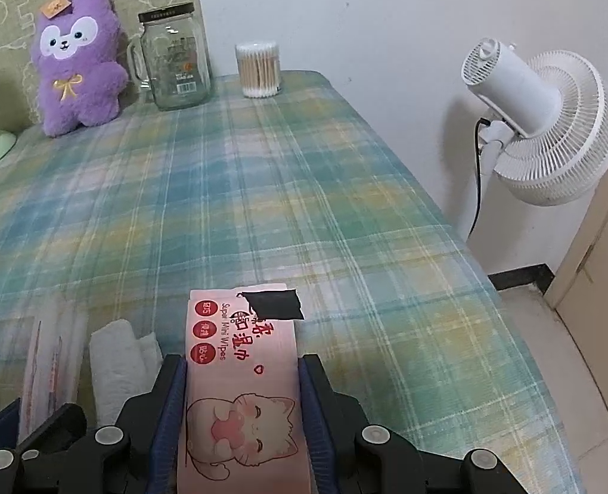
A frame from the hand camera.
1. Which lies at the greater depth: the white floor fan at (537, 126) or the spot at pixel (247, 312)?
The white floor fan at (537, 126) is further away.
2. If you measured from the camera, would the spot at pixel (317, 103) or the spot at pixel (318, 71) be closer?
The nearer one is the spot at pixel (317, 103).
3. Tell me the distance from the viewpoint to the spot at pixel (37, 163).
It's roughly 0.364 meters from the lens.
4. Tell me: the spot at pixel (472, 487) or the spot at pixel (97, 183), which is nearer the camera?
The spot at pixel (472, 487).
